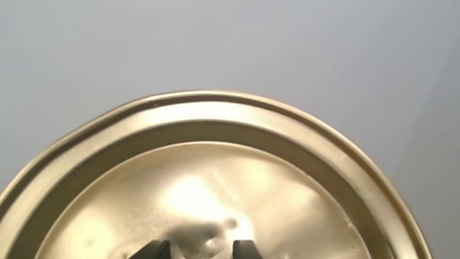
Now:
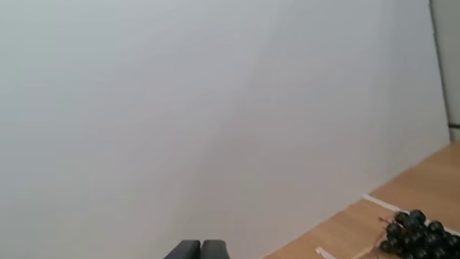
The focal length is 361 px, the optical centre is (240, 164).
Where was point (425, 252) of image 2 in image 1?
out of view
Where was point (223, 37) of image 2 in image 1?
hidden
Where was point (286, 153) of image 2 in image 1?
out of view
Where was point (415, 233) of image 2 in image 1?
out of view
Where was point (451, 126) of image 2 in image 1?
out of view
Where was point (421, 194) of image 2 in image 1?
out of view
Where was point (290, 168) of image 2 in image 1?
out of view
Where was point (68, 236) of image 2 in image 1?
out of view
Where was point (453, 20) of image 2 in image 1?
out of view
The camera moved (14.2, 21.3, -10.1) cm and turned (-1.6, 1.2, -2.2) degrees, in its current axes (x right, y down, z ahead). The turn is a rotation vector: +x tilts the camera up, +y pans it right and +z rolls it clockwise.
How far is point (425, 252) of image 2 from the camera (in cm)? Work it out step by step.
Match in image 1: out of view, so can't triangulate
Estimated depth: about 48.6 cm
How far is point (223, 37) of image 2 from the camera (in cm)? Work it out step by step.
Match in image 1: hidden, so can't triangulate
Estimated depth: about 54.9 cm
